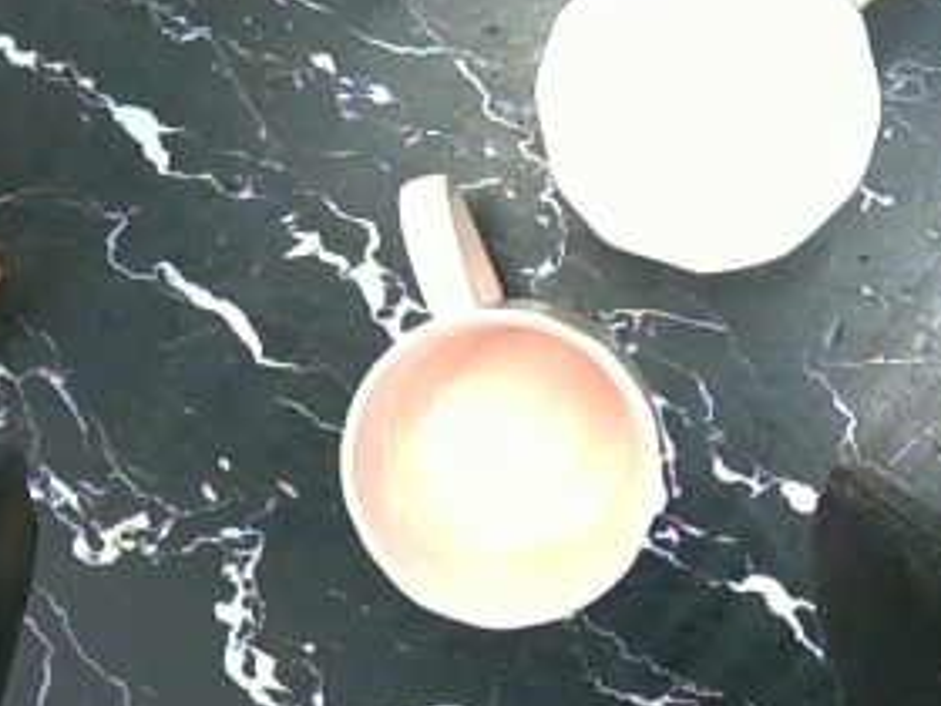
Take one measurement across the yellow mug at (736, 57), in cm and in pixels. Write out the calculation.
Real span ≈ 7.8 cm
Endpoints: (570, 1), (879, 105)
Apparent span = √((879 − 570)² + (105 − 1)²) = 326 px
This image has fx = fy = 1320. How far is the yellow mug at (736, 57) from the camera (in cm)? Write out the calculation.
Distance from the camera = focal length × real span ÷ apparent span = 1320 × 7.8 ÷ 326 = 31.6 cm
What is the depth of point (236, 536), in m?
0.47
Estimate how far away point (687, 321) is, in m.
0.43
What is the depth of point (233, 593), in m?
0.47
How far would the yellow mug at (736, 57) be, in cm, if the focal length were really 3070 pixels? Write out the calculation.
Distance from the camera = focal length × real span ÷ apparent span = 3070 × 7.8 ÷ 326 = 73.5 cm
